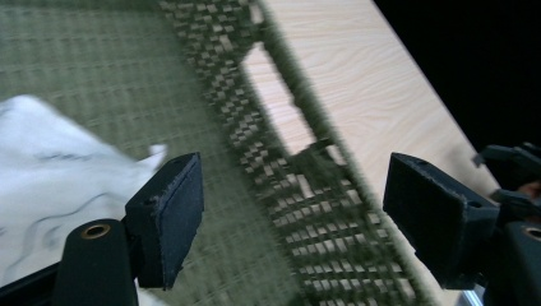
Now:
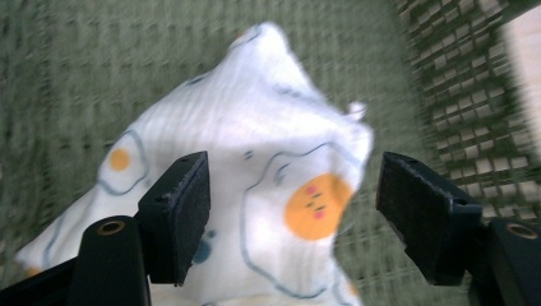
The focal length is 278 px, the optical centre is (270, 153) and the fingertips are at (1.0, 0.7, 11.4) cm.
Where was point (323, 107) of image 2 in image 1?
[104, 160]
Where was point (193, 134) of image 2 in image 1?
out of view
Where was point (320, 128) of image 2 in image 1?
[90, 182]
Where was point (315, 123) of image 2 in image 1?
[84, 179]
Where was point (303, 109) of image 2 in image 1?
[69, 169]
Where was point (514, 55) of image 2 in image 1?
[253, 84]
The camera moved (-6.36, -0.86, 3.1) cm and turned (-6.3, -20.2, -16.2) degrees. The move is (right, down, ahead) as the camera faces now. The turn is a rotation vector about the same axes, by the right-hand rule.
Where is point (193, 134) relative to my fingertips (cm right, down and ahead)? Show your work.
Same point in image 1: out of view, so can't triangulate
Depth ≈ 13.3 cm
Right of the camera = (x − centre x) × depth ÷ focal length = (193 − 270) × 13.3 ÷ 278 = -3.7 cm
Down from the camera = (y − centre y) × depth ÷ focal length = (134 − 153) × 13.3 ÷ 278 = -0.9 cm
From the fingertips = (right, down, depth) − fingertips = (-3.7, -0.9, 13.3) − (1.0, 0.7, 11.4) = (-4.7, -1.6, 1.9) cm
Between the fingers? no
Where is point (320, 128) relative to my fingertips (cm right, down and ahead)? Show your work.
Same point in image 1: (90, 182)
Lens distortion: small
Without the rotation = (90, 182) rotated by (6.3, 20.2, 16.2) degrees = (209, 118)
Shift in x = 209 − 320 = -111 px
Pixels from centre = 209 − 270 = -61 px
Depth = (focal length × move right − pixels from centre × move ahead) ÷ shift = (278 × (-6.36) − (-61) × 3.1) ÷ (-111) = (-1768.08 − (-189.1)) ÷ (-111) = -1578.98 ÷ (-111) = 14.2 cm
Right of the camera = (x − centre x) × depth ÷ focal length = (320 − 270) × 14.2 ÷ 278 = 2.6 cm
Down from the camera = (y − centre y) × depth ÷ focal length = (128 − 153) × 14.2 ÷ 278 = -1.3 cm
From the fingertips = (right, down, depth) − fingertips = (2.6, -1.3, 14.2) − (1.0, 0.7, 11.4) = (1.6, -2.0, 2.8) cm
Between the fingers? no
